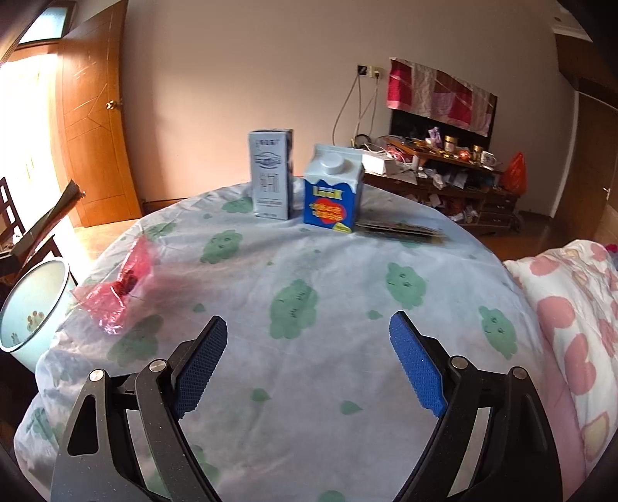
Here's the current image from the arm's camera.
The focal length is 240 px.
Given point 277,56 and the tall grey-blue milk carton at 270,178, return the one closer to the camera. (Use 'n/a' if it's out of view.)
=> tall grey-blue milk carton at 270,178
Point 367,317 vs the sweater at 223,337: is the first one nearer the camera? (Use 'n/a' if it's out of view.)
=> n/a
